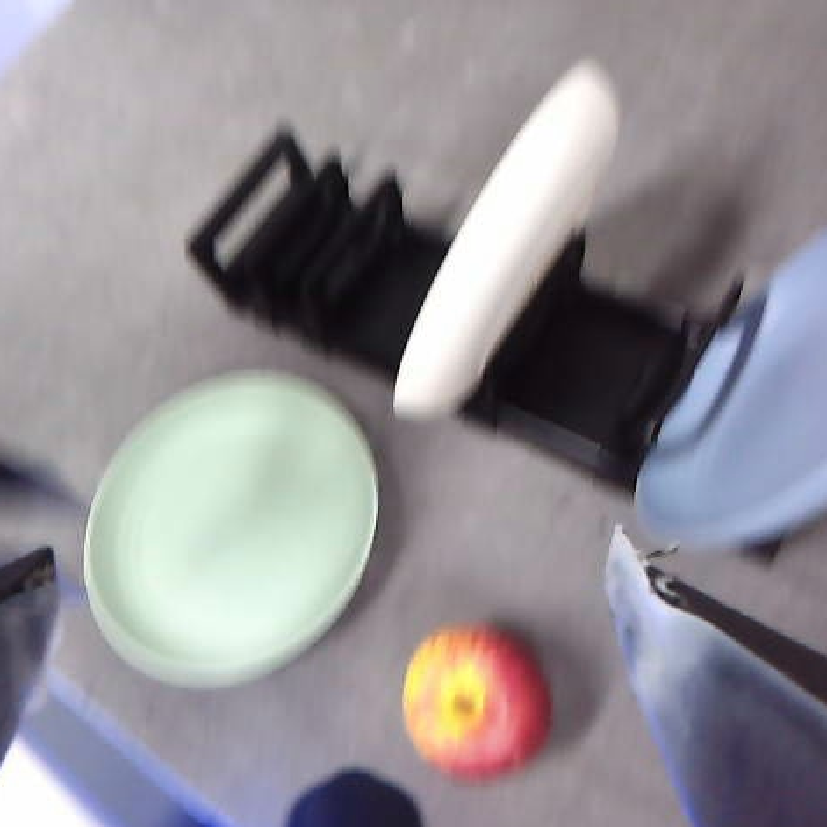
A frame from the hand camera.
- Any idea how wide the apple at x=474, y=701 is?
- Approximately 0.070 m.
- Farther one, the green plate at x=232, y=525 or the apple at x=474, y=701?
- The green plate.
